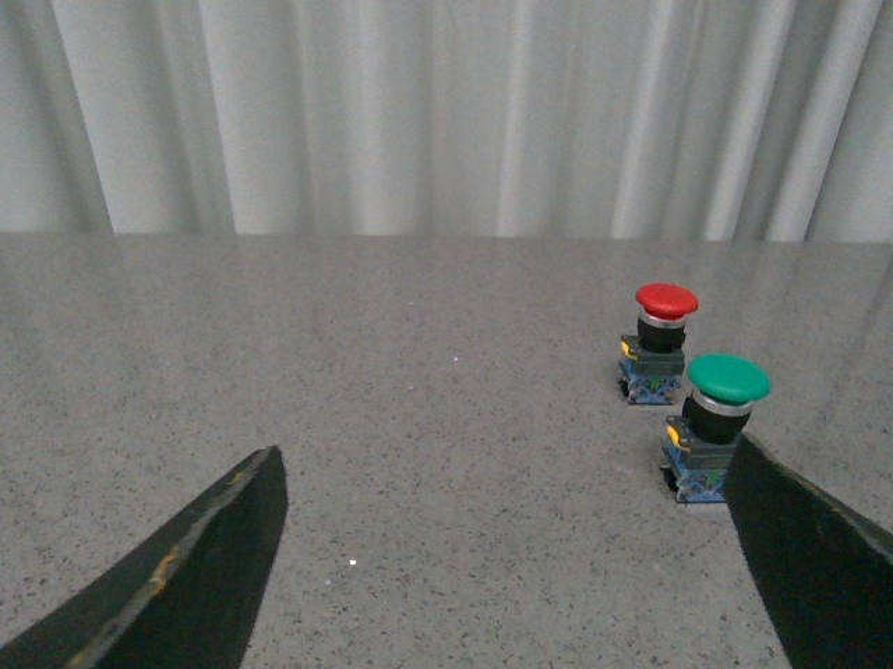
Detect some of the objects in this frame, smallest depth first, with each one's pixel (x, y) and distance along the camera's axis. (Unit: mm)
1. green push button: [726, 378], 270 mm
2. red push button: [663, 301], 344 mm

